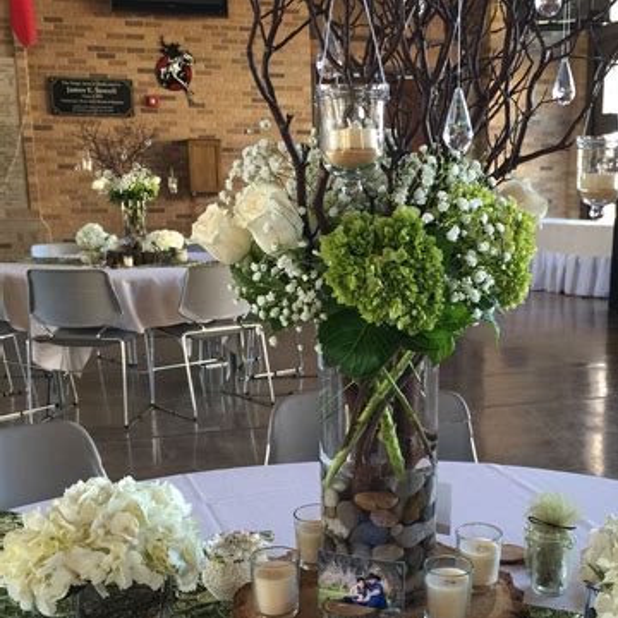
How wide is the hanging glass votive holder at x=351, y=124 from the gripper's point of view in m? Leave out the unit.
0.08
Please tell me how long the small framed photo is. Give it in m. Leave out the unit.
0.09
I'd like to know the width of the tall glass cylinder vase at x=381, y=462. Give it in m. Leave out the unit.
0.12
What distance is there between the tall glass cylinder vase at x=381, y=462 and the hanging glass votive holder at x=351, y=124 in m? Leave out the unit.
0.33
